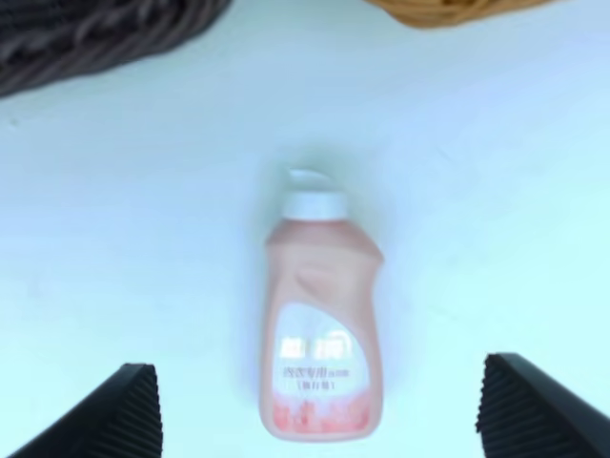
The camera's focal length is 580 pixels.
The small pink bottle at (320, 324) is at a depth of 0.238 meters.
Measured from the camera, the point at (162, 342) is 0.263 meters away.
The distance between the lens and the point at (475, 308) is 0.270 meters.
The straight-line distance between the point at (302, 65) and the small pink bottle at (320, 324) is 0.113 meters.
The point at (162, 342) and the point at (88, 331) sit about 0.033 meters from each other.
